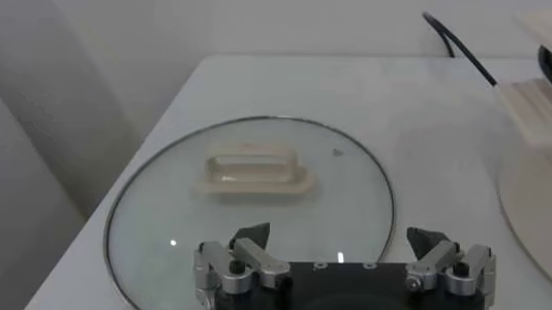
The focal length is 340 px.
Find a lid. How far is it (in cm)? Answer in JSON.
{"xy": [330, 218], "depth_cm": 32.2}
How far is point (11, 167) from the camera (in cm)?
53.7
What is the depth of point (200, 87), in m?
0.516
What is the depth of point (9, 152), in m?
0.535
